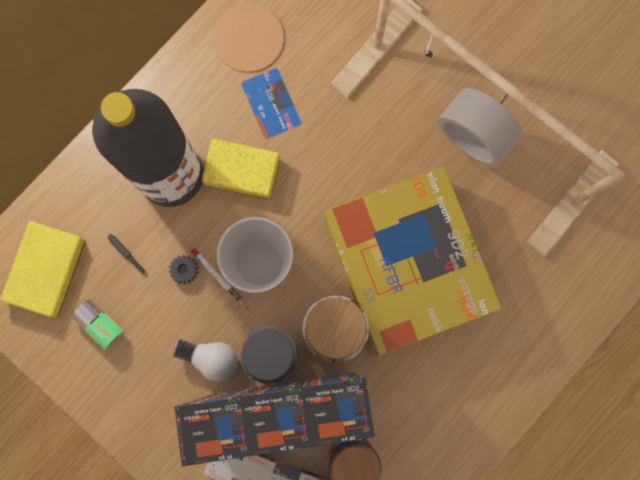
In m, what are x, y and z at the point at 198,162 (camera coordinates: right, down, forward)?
(-0.155, -0.099, 1.107)

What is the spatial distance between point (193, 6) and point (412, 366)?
3.249 ft

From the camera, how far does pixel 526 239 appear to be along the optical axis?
1.142 m

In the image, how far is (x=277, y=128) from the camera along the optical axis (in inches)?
45.72

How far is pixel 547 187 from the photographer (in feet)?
3.779

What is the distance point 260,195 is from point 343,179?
114mm

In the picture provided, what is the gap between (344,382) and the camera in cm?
81.5

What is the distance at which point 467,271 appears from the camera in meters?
1.074

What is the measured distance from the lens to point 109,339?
3.580ft

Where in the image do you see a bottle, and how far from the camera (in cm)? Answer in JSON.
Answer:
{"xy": [147, 146], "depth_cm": 89.7}

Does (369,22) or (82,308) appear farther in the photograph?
(369,22)

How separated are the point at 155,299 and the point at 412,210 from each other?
1.154 feet

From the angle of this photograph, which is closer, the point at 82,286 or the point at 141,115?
the point at 141,115

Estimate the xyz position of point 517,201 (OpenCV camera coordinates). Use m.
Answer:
(0.261, -0.051, 1.149)

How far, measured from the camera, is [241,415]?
0.811m

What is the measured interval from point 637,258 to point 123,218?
26.67 inches

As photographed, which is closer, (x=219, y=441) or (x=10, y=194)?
(x=219, y=441)

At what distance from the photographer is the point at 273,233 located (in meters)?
1.079
